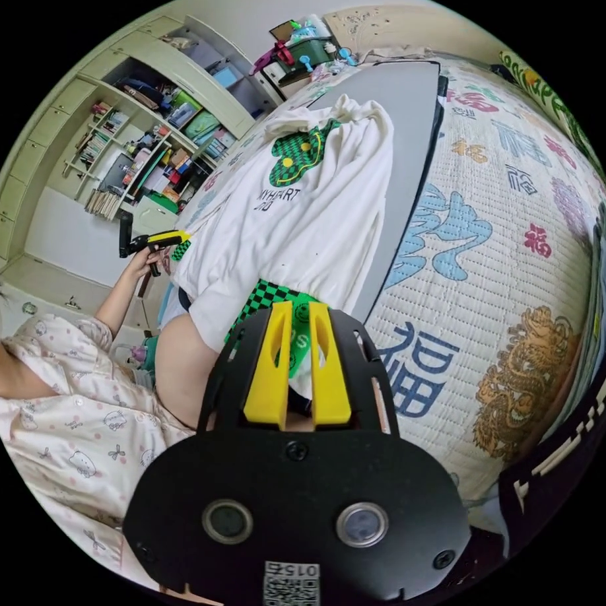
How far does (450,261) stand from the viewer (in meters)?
0.235

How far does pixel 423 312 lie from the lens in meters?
0.240

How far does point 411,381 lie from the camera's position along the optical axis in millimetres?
223

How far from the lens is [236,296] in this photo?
1.358 ft

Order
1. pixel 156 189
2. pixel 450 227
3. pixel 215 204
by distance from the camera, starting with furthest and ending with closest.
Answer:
pixel 156 189, pixel 215 204, pixel 450 227

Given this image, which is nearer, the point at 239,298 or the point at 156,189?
the point at 239,298

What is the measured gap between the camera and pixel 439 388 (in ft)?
0.658

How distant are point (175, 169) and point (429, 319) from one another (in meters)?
3.966

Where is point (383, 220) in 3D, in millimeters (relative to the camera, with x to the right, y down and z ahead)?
(139, -142, 289)

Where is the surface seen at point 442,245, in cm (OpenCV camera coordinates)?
(22.5, -9.4, 24.5)

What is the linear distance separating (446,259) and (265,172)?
59.9 centimetres

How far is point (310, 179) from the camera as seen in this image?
16.29 inches

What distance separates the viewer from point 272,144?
614 millimetres

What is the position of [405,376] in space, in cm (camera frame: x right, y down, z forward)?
(14.6, 10.2, 22.9)

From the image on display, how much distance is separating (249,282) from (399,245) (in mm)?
312

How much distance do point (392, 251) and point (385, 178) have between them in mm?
173

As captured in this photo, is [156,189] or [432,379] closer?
[432,379]

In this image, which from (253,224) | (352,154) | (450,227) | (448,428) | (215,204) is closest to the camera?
(448,428)

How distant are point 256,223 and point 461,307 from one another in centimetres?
48.5

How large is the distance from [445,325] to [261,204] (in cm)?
51.8

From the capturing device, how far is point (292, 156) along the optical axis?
0.495m

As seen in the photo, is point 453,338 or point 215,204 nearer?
point 453,338

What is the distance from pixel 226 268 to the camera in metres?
0.481
